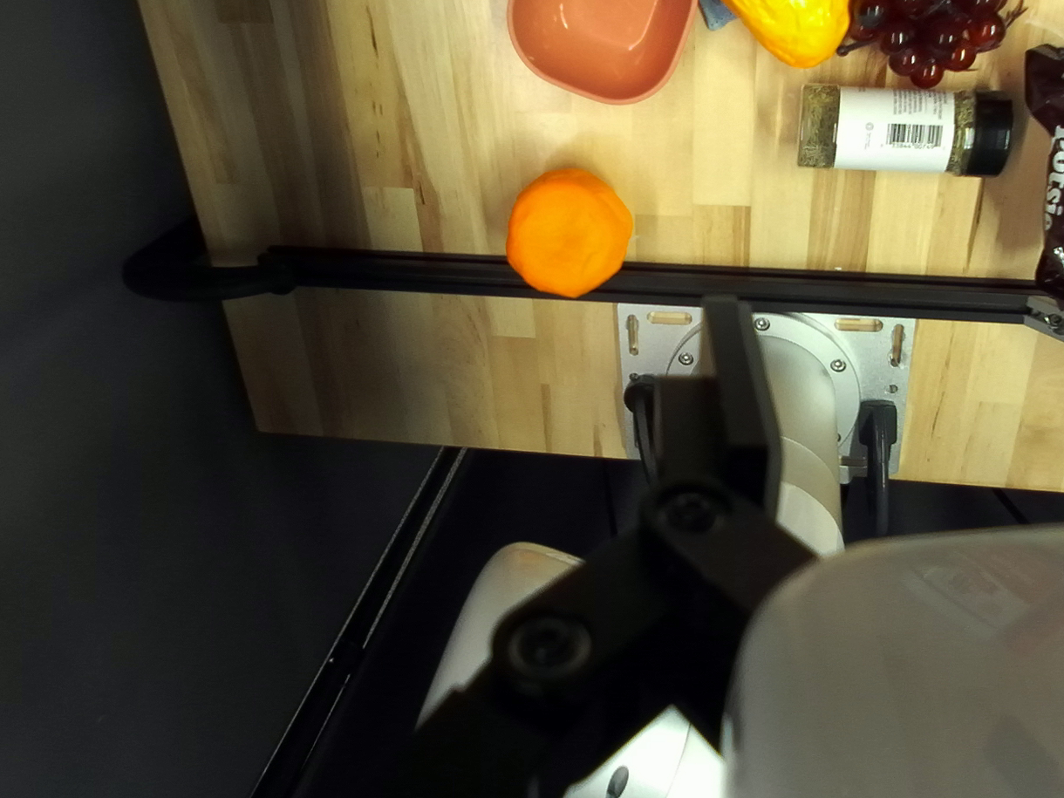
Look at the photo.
How wide is the spice jar at column 873, row 129, for grasping purposes? (in inches) Digits only.
Answer: 1.6
Give me the longest visible dimension of the spice jar at column 873, row 129. (in inches) Digits only.
Answer: 4.2
